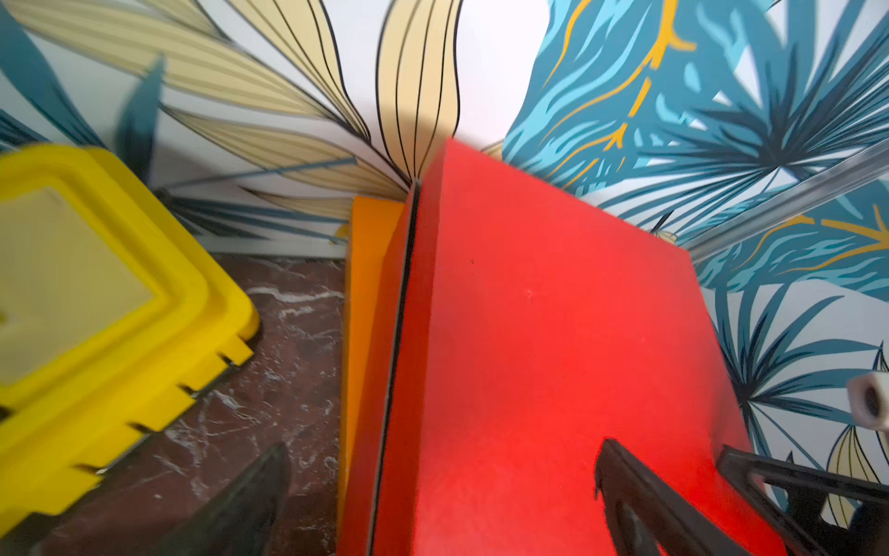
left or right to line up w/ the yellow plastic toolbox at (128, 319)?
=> left
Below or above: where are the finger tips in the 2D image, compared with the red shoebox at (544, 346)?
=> below
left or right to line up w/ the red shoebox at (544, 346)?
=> right
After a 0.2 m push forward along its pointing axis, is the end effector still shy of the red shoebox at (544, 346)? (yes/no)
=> no
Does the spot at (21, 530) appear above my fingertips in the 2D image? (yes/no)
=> no
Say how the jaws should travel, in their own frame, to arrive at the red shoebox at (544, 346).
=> right: 0.055 m / down: 0.021 m / forward: 0.074 m
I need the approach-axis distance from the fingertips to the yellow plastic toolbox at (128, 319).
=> 0.088 m
